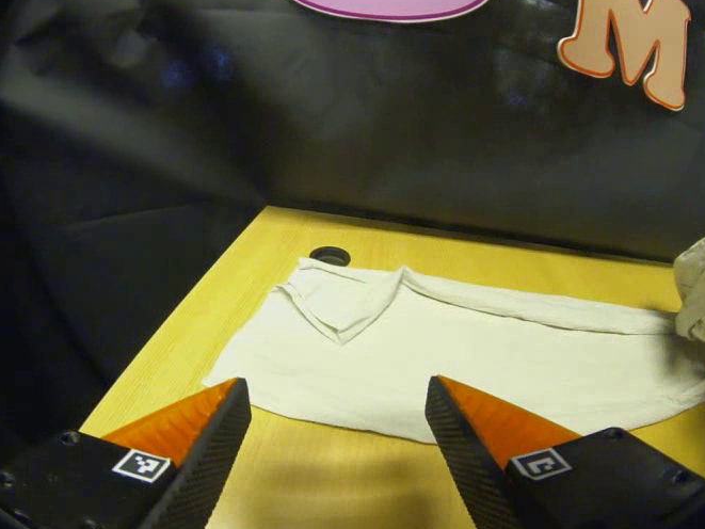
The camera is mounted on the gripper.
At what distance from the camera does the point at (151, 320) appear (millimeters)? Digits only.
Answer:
545
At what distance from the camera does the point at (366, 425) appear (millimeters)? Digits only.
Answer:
239
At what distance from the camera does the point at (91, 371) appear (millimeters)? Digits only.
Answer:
467
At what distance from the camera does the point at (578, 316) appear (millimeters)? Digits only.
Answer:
349
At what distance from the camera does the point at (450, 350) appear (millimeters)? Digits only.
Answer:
315
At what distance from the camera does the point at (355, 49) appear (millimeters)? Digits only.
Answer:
335
